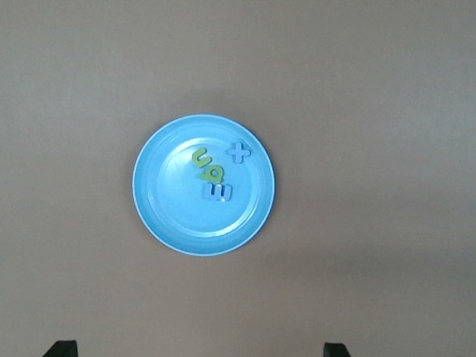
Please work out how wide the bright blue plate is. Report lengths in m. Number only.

0.199

